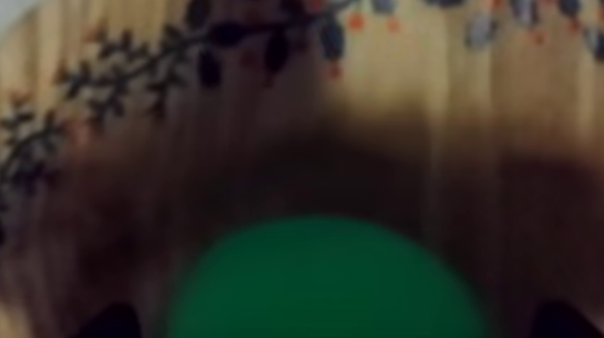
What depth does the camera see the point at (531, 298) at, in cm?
14.8 centimeters
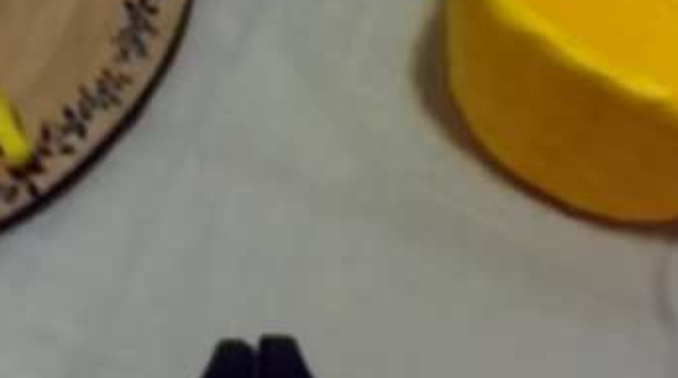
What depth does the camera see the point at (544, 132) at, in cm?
29.2 centimeters
